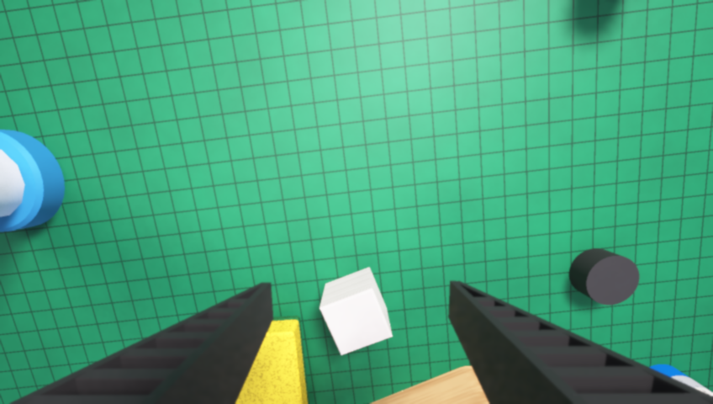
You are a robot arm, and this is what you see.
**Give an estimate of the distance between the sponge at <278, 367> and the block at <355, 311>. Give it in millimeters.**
99

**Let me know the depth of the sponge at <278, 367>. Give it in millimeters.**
247

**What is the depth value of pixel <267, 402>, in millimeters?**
252

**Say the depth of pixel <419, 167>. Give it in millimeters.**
246

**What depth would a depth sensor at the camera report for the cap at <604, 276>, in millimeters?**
241

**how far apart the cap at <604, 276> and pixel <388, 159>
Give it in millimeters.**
221

